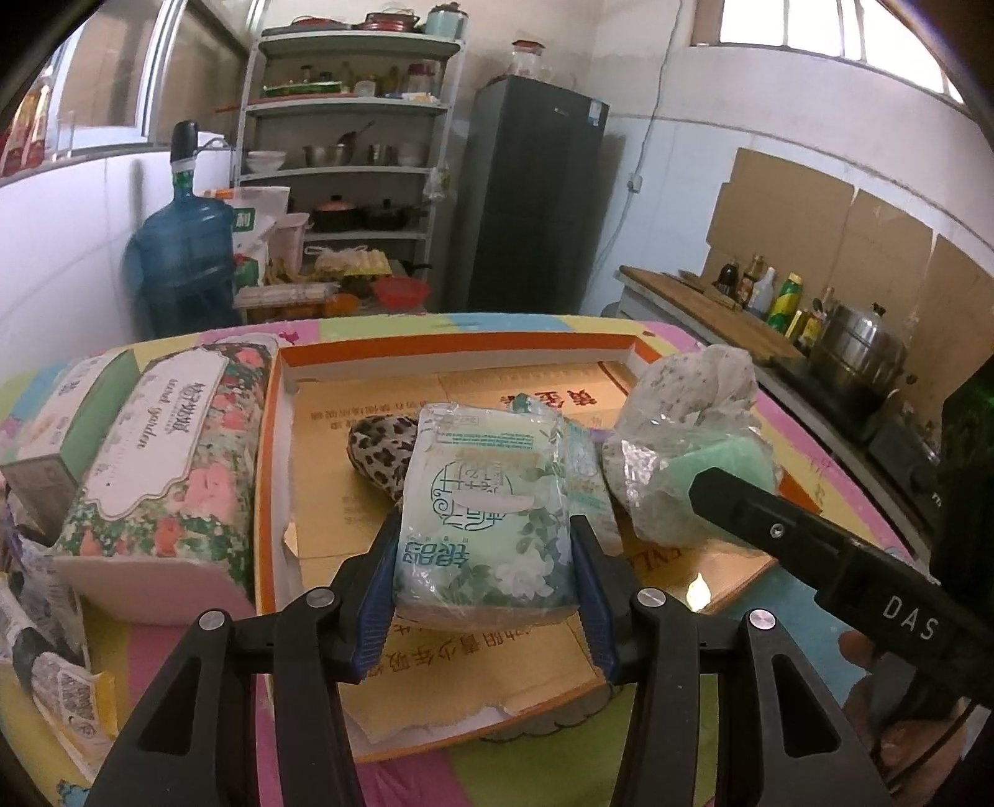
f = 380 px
> What's the grasp width for the green floral tissue pack @ (484, 522), in cm? No need to be exact.
5
> Estimate how far from the lens the green floral tissue pack @ (484, 522) is. In cm, please. No need to be exact.
10
> hey which is further back, the dark fridge @ (529, 164) or the orange-rimmed box @ (557, 676)
dark fridge
